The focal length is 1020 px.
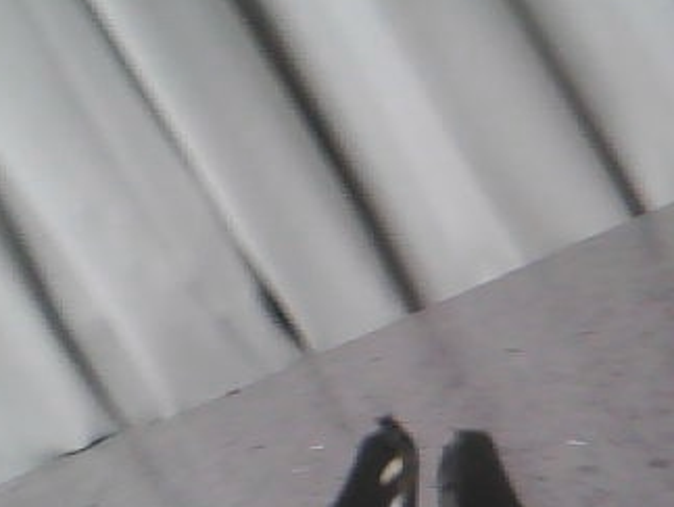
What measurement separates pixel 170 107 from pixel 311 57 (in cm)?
9.7

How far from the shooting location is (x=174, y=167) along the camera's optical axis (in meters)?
0.690

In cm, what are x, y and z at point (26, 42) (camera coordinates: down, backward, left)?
(-13.4, -66.8, 19.7)

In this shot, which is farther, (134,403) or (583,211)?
(134,403)

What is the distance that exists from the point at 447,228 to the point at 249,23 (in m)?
0.187

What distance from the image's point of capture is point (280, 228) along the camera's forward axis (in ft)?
2.265

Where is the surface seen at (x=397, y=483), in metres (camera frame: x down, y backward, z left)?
(0.022, -0.098, -0.006)

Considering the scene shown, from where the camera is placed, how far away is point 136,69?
0.665 meters

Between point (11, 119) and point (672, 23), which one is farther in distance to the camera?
point (11, 119)

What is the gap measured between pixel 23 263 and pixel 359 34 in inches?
12.19

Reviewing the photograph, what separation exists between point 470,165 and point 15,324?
0.357 meters

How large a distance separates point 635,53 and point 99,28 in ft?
1.124

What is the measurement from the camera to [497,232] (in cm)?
67.3

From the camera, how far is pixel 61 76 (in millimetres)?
673

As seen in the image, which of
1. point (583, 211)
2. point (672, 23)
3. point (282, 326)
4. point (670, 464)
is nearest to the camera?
point (670, 464)

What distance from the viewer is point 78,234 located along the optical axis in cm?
70.5

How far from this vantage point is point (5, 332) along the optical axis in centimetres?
77.4

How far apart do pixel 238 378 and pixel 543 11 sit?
0.331 meters

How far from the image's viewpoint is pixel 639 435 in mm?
412

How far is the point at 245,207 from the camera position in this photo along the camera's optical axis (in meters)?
0.686

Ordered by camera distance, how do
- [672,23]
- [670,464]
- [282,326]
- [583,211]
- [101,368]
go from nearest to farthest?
[670,464] < [672,23] < [583,211] < [282,326] < [101,368]

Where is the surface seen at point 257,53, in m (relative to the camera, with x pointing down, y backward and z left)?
(-0.130, -0.663, 0.051)

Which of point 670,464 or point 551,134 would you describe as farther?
point 551,134
